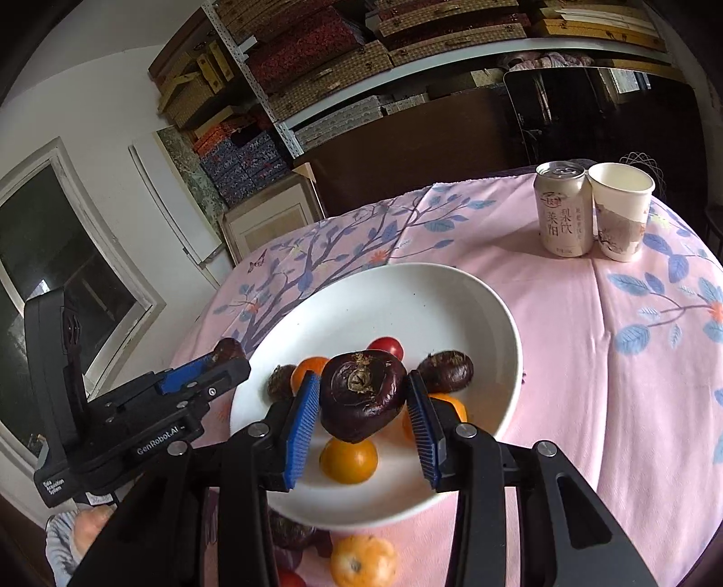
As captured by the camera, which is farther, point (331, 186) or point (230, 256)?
point (230, 256)

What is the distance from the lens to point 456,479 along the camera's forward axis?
0.063m

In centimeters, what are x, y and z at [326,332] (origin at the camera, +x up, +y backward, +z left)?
(-2.7, -30.3, 4.1)

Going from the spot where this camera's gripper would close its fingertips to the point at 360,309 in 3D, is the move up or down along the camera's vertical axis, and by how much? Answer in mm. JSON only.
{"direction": "up", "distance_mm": 35}

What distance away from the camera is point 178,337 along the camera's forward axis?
45.60 inches

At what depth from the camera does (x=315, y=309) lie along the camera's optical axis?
1.035 feet

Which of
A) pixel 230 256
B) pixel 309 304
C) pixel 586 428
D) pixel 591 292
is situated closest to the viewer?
pixel 586 428

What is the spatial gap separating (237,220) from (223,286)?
889 mm

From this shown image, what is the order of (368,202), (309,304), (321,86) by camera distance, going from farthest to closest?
(368,202)
(321,86)
(309,304)

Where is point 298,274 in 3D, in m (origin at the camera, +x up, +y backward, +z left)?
(0.056, -0.462, 0.111)

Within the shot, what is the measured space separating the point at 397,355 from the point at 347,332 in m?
0.087

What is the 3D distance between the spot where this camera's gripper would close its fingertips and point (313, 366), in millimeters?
94

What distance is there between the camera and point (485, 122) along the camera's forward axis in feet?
2.473

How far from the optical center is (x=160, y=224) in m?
1.094

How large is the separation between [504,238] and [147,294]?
1.494 m

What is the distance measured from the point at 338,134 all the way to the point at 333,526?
4.035ft

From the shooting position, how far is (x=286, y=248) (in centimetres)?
56.4

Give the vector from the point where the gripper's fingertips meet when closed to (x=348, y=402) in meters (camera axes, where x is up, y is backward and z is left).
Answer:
(-0.003, 0.017, 0.007)

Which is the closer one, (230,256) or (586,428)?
(586,428)

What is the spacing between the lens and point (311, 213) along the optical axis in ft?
3.800

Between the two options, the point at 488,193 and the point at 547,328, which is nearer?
the point at 547,328

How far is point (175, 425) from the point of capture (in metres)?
0.104

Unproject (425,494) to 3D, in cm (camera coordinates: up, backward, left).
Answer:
(-10.2, -12.5, -3.4)

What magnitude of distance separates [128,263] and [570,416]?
1.557 m

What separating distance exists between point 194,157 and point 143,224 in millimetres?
520

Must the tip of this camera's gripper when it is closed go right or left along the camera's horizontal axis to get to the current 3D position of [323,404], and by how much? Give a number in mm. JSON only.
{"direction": "left", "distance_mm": 19}

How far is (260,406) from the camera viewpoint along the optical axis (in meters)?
0.250
